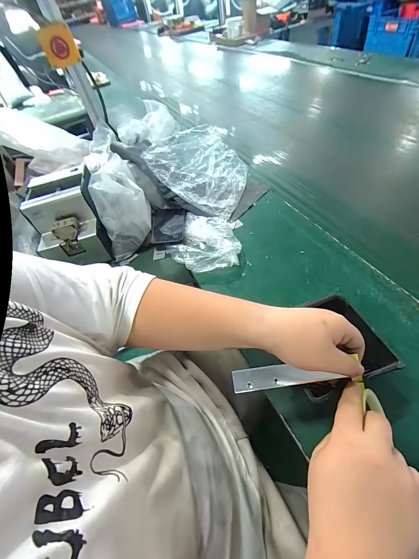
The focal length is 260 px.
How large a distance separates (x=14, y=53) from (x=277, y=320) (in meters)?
2.429

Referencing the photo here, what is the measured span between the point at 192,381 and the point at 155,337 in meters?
0.196

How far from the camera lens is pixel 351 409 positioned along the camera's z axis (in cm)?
25.2

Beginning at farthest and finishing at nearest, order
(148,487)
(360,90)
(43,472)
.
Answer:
(360,90) → (148,487) → (43,472)

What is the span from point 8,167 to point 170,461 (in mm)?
755

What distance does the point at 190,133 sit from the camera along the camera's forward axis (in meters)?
0.680

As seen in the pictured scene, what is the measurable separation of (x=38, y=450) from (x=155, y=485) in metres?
0.126

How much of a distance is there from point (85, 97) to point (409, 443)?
1.066 m

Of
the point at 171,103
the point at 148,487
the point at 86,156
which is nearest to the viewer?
the point at 148,487

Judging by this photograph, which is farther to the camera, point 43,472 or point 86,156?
point 86,156

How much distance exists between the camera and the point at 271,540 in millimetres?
358

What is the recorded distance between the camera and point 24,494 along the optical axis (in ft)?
0.551

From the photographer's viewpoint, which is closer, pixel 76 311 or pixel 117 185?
pixel 76 311

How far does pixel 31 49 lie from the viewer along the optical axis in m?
1.657

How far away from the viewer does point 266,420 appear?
21.18 inches

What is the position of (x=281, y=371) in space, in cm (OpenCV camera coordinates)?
(8.3, 10.6, 29.8)

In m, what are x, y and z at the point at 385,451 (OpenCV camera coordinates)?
(0.147, 0.143, 0.216)

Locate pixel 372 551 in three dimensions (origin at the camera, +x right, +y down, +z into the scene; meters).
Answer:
(0.113, 0.190, 0.181)

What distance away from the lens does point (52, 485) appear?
189mm

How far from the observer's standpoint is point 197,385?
488 millimetres

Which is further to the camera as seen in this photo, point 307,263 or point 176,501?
point 307,263

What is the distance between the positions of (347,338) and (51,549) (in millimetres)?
298

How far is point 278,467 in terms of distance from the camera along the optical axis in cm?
51.5
